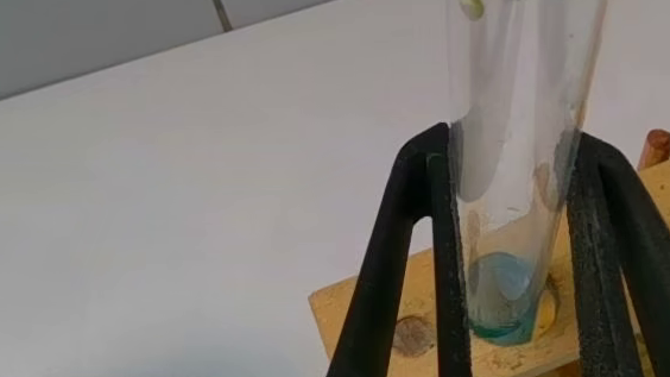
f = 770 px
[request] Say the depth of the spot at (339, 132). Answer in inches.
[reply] 12.6 inches
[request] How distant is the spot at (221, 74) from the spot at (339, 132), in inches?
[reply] 2.6 inches
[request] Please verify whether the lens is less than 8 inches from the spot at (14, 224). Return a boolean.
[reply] false
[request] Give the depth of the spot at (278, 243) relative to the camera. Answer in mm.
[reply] 296 millimetres
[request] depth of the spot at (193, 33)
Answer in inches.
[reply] 14.1 inches
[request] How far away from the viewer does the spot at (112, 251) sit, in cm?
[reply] 30.7 centimetres
